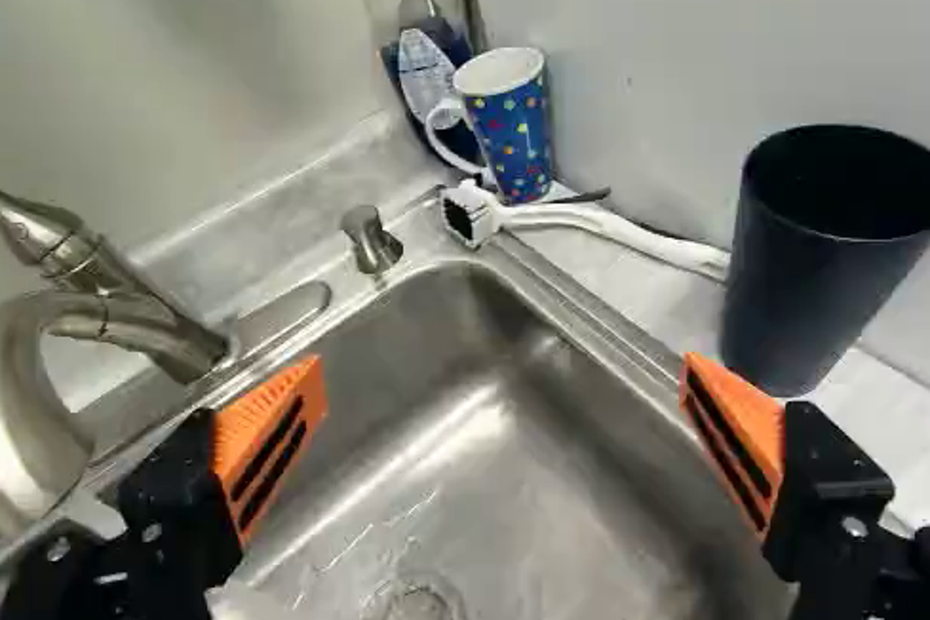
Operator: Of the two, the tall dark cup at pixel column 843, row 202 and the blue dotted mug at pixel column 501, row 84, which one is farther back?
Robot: The blue dotted mug is further away.
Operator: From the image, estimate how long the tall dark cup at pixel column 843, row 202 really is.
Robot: I make the tall dark cup at pixel column 843, row 202 about 16.2 centimetres.
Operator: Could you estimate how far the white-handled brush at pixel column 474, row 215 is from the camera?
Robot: The depth is 44.6 centimetres.
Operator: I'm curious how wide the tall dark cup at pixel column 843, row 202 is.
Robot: 8.8 centimetres or so.
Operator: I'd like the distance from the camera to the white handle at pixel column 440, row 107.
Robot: 43.7 centimetres, roughly.
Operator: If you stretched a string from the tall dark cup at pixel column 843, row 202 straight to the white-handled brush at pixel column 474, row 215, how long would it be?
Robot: I get 29.1 centimetres.
